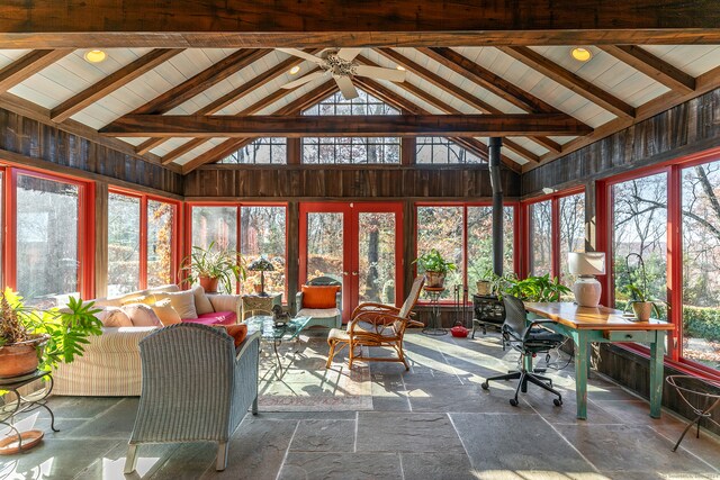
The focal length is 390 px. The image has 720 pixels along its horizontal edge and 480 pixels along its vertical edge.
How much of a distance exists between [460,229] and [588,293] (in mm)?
3114

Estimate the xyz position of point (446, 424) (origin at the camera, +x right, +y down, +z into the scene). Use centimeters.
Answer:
(68, 146, 308)

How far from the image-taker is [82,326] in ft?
9.65

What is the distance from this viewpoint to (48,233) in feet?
13.6

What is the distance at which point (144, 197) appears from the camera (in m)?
5.86

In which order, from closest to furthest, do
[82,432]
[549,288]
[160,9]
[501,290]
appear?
1. [160,9]
2. [82,432]
3. [549,288]
4. [501,290]

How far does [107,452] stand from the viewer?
264cm

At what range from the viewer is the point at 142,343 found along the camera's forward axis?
2.33m

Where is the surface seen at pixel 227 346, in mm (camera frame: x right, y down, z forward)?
(-805, 651, 2375)

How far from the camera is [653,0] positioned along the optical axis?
2129mm

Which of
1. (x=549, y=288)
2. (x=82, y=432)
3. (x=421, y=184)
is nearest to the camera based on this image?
(x=82, y=432)

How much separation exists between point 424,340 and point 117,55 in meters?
5.09

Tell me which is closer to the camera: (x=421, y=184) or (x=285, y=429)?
(x=285, y=429)

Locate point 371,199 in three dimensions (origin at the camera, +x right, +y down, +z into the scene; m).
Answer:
(0.21, -0.70, 6.77)

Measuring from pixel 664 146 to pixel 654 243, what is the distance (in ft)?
3.01

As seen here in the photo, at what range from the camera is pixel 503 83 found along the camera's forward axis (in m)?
4.67

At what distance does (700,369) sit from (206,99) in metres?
6.11

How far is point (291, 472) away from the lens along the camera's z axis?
2.43 meters

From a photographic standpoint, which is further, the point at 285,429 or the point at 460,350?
the point at 460,350

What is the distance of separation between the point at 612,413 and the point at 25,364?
456 cm

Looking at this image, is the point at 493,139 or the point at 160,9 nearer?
the point at 160,9

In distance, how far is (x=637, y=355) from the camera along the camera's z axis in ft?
12.3

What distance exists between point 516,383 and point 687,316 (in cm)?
160
